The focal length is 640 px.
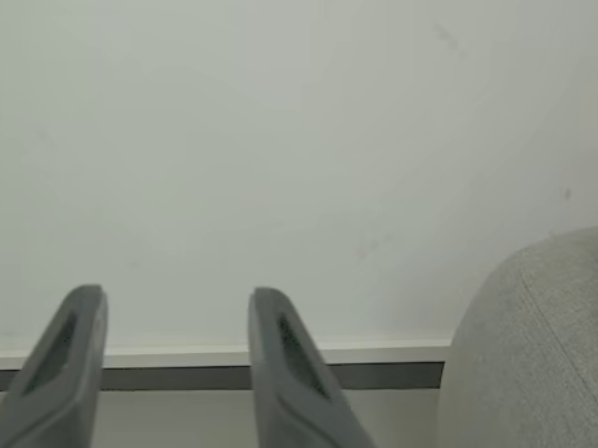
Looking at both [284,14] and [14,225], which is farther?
[14,225]

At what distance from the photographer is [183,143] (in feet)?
2.227

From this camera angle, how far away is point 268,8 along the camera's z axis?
62.2 cm

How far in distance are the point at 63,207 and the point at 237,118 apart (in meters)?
0.232

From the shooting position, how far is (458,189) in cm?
70.3

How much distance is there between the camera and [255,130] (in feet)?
2.208

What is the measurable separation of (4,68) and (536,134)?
54.9cm

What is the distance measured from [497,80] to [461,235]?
0.168 metres

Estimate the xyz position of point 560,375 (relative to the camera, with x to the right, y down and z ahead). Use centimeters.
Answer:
(14.0, 8.3, 36.7)

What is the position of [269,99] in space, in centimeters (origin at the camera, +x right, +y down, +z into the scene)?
(-3.2, -12.8, 66.0)

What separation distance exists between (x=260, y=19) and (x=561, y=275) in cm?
36.4

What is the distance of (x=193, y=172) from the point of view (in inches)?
27.30

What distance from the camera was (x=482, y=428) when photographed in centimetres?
41.5

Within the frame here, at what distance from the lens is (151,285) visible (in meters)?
0.757

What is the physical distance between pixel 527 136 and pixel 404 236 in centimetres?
15.6

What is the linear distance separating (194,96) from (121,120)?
84 millimetres

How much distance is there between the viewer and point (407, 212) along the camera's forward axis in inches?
28.14

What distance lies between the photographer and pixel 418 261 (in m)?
0.741

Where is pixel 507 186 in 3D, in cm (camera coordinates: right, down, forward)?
(21.1, -3.8, 70.2)
